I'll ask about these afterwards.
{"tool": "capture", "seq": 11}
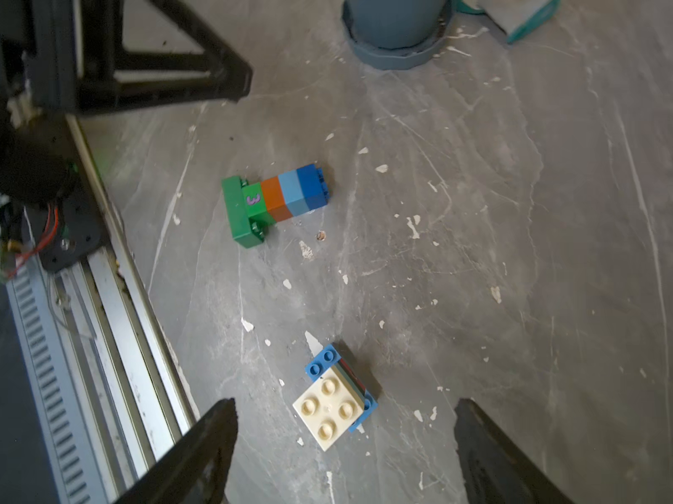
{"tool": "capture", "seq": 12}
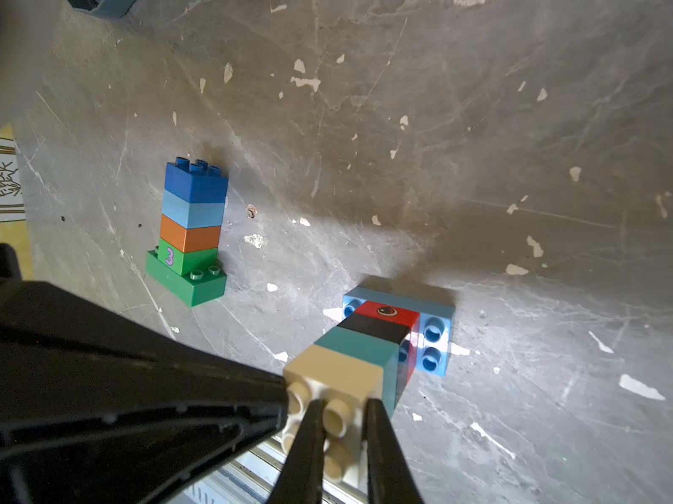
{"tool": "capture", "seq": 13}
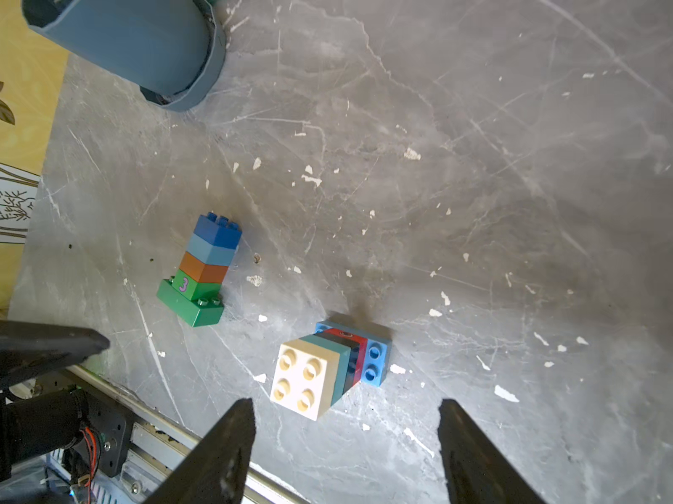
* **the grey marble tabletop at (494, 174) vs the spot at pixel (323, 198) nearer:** The grey marble tabletop at (494, 174).
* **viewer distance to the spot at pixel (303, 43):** 0.308 metres.
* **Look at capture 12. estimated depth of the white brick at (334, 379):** 0.088 metres.
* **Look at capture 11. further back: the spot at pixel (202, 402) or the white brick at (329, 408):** The spot at pixel (202, 402).
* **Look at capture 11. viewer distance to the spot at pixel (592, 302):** 0.265 metres.
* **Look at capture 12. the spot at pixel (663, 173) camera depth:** 0.108 metres.
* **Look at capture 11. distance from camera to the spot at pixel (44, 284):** 0.313 metres.
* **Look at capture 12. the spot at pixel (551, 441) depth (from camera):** 0.141 metres.
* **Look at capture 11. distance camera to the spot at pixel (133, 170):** 0.341 metres.
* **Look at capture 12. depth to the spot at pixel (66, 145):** 0.292 metres.
